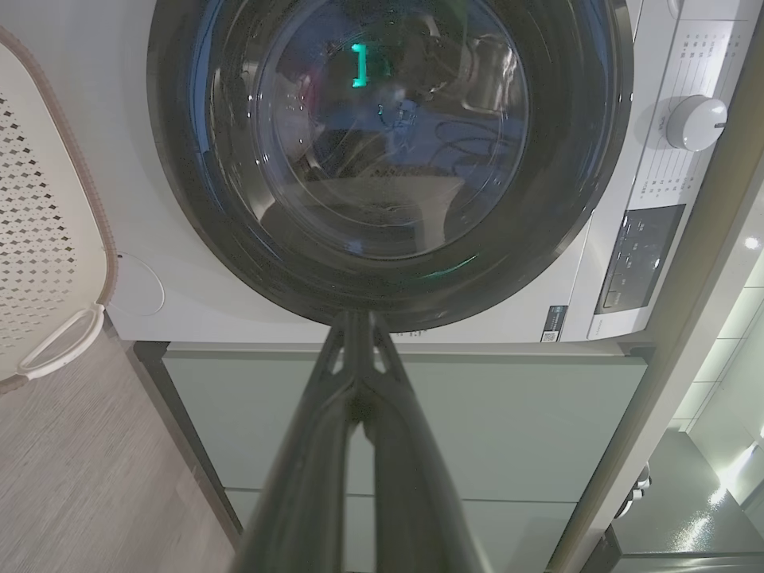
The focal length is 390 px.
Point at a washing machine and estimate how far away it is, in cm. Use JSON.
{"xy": [422, 160], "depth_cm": 45.3}
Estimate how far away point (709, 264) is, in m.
0.475
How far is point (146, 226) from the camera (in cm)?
51.4
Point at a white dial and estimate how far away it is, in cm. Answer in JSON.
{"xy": [698, 118], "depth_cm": 39.3}
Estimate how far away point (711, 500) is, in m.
1.422
